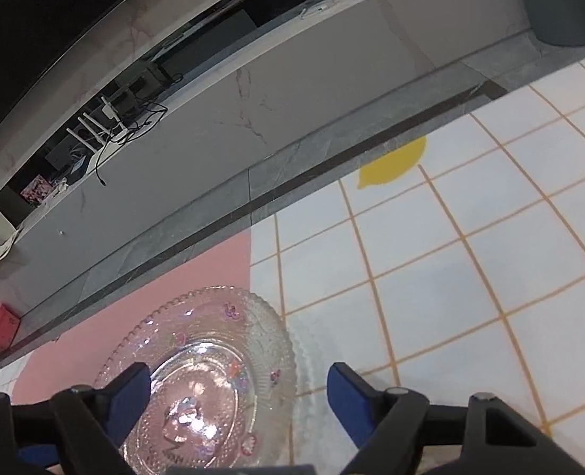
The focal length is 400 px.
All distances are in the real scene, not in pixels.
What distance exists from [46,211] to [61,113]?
1.318ft

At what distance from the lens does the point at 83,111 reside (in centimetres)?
134.9

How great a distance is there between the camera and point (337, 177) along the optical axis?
40.40 inches

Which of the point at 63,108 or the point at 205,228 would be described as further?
the point at 63,108

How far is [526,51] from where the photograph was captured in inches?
38.08

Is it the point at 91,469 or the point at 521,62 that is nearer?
the point at 91,469

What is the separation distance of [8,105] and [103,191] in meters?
0.54

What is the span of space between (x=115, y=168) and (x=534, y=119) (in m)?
1.29

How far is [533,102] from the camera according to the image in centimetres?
21.2

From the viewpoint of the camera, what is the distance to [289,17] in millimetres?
1258

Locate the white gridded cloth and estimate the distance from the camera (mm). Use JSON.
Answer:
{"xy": [485, 259], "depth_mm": 165}

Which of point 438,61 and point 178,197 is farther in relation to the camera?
point 178,197

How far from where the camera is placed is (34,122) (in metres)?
1.33

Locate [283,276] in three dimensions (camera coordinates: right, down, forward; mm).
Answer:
(-5, 22, 227)

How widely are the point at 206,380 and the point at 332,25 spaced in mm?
1102

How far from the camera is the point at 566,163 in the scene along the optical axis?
0.17m

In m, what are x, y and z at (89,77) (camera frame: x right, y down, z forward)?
(-0.732, -0.622, 1.272)

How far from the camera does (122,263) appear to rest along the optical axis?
136.9 centimetres
